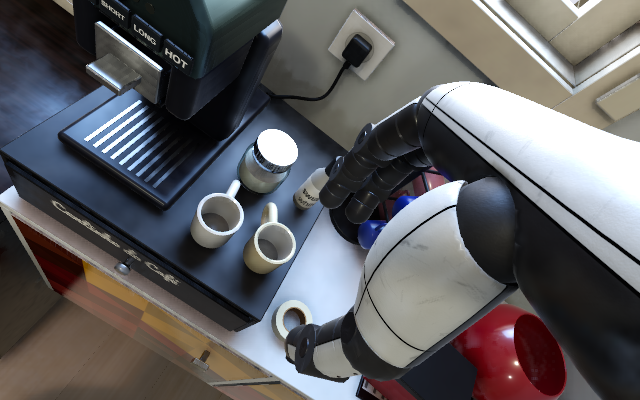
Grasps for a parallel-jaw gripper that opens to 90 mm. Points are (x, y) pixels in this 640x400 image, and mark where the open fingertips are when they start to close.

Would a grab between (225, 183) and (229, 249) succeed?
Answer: Yes

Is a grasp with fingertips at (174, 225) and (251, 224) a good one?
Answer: Yes

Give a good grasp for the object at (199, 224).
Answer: [[176, 223], [247, 215]]

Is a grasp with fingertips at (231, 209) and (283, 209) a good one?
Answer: No

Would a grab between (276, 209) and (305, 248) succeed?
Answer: No

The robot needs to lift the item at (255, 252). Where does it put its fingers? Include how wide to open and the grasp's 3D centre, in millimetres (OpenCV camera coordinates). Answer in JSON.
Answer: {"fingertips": [[245, 227], [293, 264]], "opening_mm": 76, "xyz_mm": [-63, 58, 432]}

